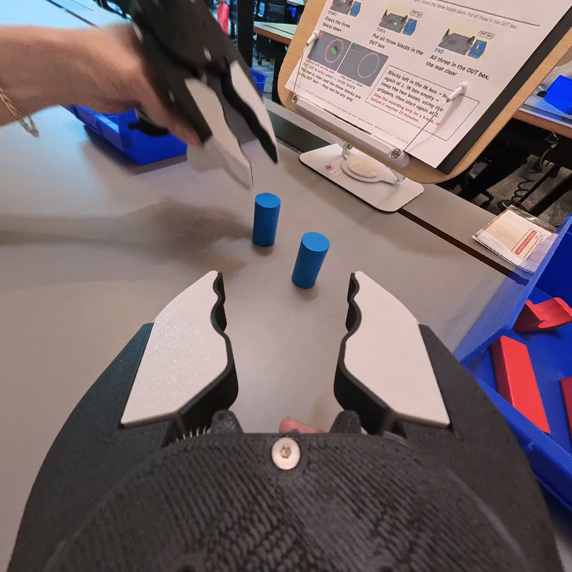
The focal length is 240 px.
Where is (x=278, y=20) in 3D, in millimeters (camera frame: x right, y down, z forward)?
(-100, -3809, 3442)

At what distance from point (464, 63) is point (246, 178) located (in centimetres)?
28.7

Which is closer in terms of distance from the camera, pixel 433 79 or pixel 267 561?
pixel 267 561

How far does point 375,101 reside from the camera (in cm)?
32.6

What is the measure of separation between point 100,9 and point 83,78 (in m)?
1.41

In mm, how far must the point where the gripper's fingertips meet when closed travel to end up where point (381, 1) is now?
415

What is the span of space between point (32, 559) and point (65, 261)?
297 mm

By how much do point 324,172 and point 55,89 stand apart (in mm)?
375

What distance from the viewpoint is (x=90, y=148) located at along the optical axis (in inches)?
15.48

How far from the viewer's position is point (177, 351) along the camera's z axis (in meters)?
0.08

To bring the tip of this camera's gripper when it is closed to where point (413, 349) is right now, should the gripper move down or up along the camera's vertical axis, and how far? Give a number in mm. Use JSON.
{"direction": "down", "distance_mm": 28}

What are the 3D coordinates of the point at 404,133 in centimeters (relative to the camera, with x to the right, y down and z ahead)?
(15.1, -19.6, 30.7)

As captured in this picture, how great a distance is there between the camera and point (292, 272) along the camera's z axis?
0.940 feet

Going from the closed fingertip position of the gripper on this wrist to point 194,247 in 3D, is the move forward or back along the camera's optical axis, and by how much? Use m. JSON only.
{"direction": "forward", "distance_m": 0.151}

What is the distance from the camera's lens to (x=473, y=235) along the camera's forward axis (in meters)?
0.40

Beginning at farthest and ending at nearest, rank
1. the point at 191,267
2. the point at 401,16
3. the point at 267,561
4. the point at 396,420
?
the point at 401,16, the point at 191,267, the point at 396,420, the point at 267,561

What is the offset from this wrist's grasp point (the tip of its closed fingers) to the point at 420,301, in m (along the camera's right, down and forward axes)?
(0.168, 0.026, 0.155)

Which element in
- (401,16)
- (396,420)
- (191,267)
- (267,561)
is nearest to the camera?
(267,561)

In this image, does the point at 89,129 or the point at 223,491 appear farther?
the point at 89,129

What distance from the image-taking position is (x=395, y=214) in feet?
1.37

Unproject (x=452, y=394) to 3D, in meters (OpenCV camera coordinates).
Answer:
(0.045, 0.030, 0.065)

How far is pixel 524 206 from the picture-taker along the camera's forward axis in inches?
84.58

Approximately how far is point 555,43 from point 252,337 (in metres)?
0.41

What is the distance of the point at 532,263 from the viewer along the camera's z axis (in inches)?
9.91

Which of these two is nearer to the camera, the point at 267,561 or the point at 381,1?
the point at 267,561

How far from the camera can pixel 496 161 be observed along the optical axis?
1.50 meters
